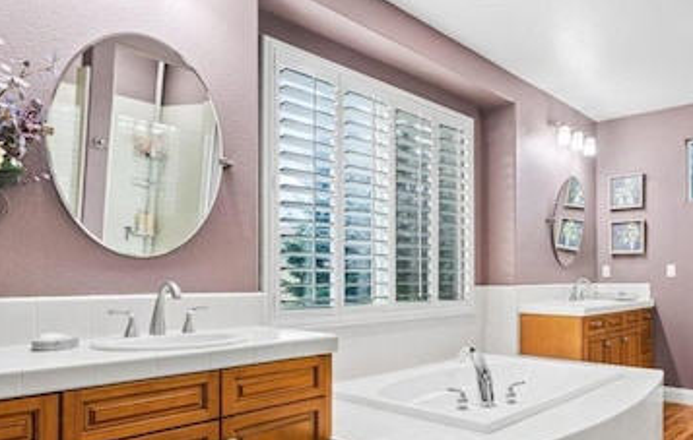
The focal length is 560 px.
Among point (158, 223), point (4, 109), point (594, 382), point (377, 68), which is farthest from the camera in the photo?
point (377, 68)

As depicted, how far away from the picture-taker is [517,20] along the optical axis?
328 cm

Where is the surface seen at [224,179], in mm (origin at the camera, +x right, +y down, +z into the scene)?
(-484, -158, 2418)

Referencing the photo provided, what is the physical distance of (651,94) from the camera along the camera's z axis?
171 inches

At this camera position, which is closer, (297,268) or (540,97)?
(297,268)

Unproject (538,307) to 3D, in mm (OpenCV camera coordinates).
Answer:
(1426, 647, 3900)

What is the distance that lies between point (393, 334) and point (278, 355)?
163 centimetres

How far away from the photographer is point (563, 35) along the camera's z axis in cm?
344

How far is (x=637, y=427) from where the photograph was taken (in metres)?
2.37

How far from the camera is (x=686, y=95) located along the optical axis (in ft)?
14.3

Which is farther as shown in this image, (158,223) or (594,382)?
(594,382)

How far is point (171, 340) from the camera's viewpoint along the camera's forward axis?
196 centimetres

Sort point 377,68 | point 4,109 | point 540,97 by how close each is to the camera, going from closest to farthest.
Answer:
point 4,109 < point 377,68 < point 540,97

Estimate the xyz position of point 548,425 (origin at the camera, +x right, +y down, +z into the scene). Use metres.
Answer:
(0.79, 0.81, 2.02)

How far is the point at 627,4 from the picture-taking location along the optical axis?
9.84 ft

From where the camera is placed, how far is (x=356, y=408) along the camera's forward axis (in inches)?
97.8

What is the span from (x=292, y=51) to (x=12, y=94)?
4.53 feet

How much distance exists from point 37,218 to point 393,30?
2052 mm

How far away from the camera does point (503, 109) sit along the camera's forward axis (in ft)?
13.7

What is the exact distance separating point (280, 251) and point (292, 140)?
0.57 meters

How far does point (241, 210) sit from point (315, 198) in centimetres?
58

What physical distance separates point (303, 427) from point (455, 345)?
209 centimetres

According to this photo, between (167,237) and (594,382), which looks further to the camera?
(594,382)
